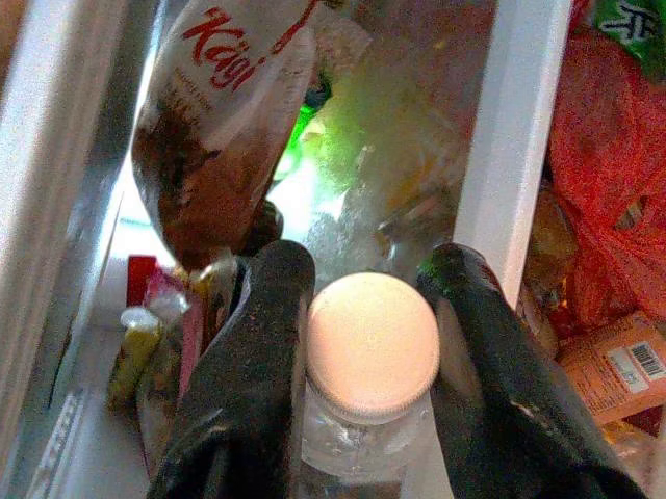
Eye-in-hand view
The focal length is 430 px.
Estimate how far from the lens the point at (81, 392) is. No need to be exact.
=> 458 mm
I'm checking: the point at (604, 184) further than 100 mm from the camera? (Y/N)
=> Y
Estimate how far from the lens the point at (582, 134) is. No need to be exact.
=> 250 mm
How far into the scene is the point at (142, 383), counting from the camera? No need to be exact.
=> 433 mm
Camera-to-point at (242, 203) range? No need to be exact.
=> 383 mm
